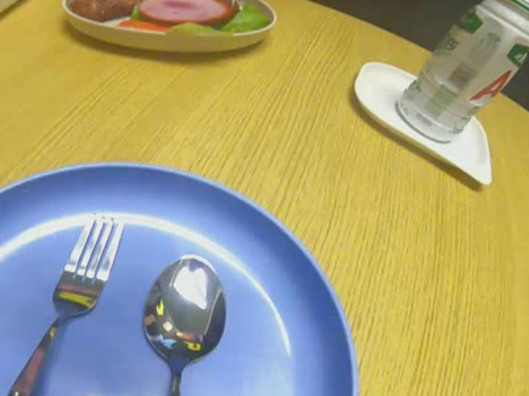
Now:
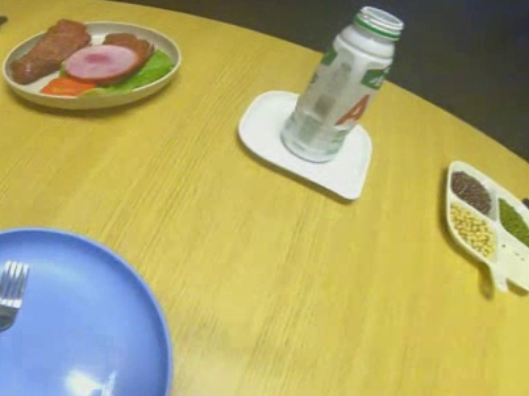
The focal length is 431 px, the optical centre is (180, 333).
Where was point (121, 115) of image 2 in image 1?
[213, 63]
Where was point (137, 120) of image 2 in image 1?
[233, 70]
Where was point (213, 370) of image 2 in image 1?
[377, 379]
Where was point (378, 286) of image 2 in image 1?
[521, 284]
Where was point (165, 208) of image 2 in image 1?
[290, 167]
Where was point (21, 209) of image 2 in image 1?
[96, 153]
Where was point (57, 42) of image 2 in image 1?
out of view
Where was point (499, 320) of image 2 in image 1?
out of view
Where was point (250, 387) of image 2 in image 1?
out of view
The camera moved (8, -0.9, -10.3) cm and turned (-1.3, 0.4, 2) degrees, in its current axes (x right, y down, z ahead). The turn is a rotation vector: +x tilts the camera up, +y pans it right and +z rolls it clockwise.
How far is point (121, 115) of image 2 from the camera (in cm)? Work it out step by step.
In image 1: (213, 63)
Lens distortion: too large to triangulate
Estimated depth ~ 39.9 cm
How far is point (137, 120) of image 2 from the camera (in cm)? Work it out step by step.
In image 1: (233, 70)
Lens distortion: too large to triangulate
Estimated depth ~ 39.8 cm
